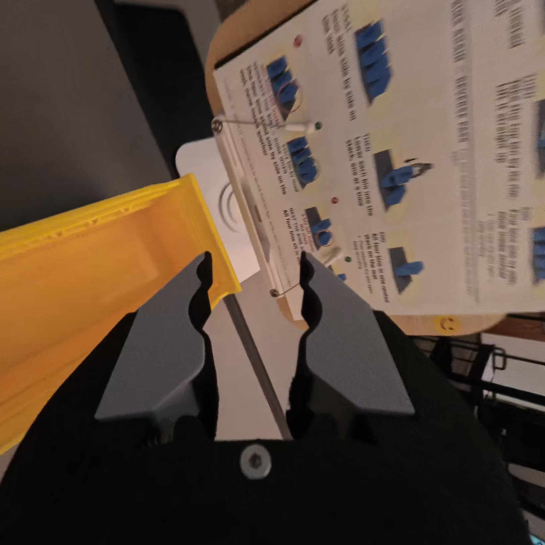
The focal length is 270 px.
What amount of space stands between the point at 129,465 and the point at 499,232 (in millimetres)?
286

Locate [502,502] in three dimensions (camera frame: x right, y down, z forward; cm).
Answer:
(4.1, 4.1, 5.0)

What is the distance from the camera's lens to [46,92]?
27.6 cm

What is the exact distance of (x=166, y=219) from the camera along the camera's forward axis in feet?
0.86

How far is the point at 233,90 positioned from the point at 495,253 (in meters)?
0.28

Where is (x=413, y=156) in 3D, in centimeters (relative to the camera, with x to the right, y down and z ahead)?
(11.5, -9.6, 22.7)

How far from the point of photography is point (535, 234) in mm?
220

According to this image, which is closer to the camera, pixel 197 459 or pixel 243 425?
pixel 197 459

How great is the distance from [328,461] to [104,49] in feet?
1.48

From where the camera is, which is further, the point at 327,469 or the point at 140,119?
the point at 140,119

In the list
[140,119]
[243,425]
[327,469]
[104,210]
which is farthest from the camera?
[243,425]

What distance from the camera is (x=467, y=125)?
206mm

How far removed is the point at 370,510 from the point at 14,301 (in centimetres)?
30.6

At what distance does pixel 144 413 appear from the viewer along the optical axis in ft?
0.20

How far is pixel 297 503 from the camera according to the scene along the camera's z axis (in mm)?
45

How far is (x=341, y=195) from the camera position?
263 millimetres

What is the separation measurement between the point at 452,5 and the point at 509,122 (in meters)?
0.09

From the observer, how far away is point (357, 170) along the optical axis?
24.8 cm

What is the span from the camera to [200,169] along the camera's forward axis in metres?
0.40

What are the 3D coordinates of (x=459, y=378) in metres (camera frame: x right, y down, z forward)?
(1.195, 0.677, 1.768)

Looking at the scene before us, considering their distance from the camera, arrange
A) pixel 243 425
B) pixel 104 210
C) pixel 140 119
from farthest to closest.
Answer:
pixel 243 425 > pixel 140 119 > pixel 104 210

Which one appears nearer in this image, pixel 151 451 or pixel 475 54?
pixel 151 451
